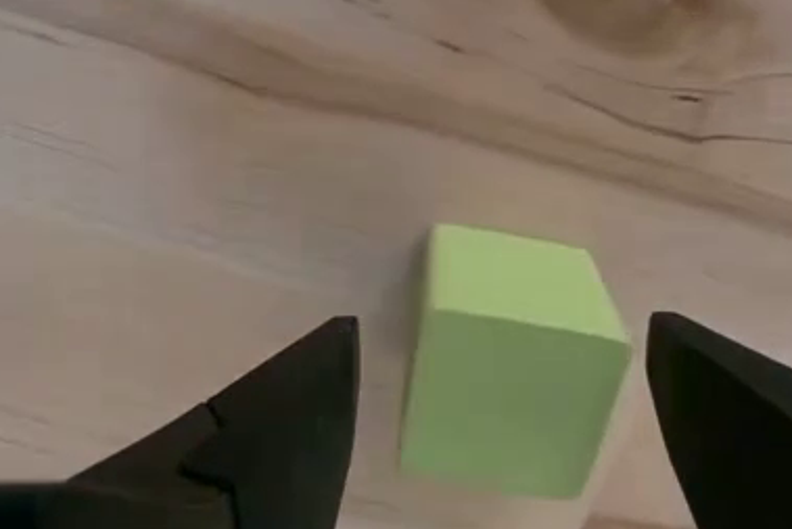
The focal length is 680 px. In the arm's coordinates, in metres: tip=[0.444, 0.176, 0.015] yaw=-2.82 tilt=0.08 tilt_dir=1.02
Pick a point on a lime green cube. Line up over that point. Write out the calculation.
Lime green cube: at (513, 356)
Where the gripper would land: (512, 340)
Offset right in the image ≈ -0.001 m
Offset up in the image ≈ 0.008 m (measured in the arm's xy plane; from this camera angle, the point appears below the landing spot)
Image right, in the arm's axes = (cos(yaw), sin(yaw)) = (cos(-2.82), sin(-2.82)) = (-0.949, -0.316)
Image up, in the arm's axes = (-sin(yaw), cos(yaw)) = (0.316, -0.949)
Move = offset right × image right + offset up × image up = -0.001 × (-0.949, -0.316) + 0.008 × (0.316, -0.949) = (0.003, -0.007) m
Target = tip + move = (0.444, 0.176) + (0.003, -0.007) = (0.447, 0.169) m
Length of the move = √(0.003² + (-0.007)²) = 0.008 m
Lined up already (within 0.02 m)? 0.008 < 0.02, so yes
